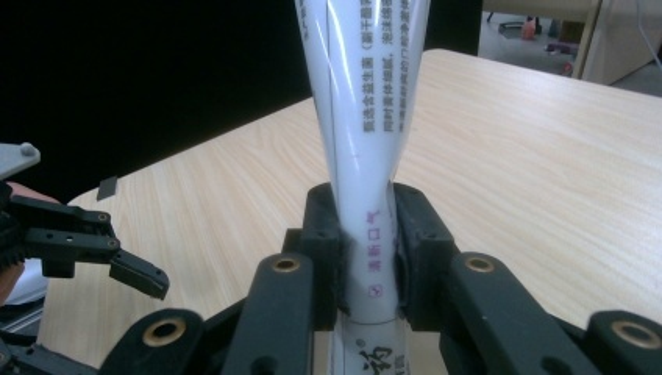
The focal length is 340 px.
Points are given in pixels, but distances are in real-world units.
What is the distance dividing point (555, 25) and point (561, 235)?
257.3cm

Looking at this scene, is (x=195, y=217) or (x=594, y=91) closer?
(x=195, y=217)

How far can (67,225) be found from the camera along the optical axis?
0.723 ft

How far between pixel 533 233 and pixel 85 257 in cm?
30.7

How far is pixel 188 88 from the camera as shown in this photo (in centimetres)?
55.4

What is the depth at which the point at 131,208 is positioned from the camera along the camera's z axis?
371mm

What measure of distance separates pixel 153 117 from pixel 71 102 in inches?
4.31

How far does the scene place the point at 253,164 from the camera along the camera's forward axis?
1.284 ft

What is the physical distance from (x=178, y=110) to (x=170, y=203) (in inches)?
10.18

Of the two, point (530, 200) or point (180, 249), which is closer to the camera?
point (530, 200)

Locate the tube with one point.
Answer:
(367, 100)

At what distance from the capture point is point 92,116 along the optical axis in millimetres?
512

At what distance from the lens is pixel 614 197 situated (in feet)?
0.849

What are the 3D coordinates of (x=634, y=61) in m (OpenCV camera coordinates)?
(1.407, -0.580, 1.562)

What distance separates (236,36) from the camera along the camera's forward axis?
553mm

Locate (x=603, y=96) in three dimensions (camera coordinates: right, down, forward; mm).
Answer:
(299, -100, 369)

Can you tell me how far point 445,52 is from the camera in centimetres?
54.5

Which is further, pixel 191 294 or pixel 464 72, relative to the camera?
pixel 464 72
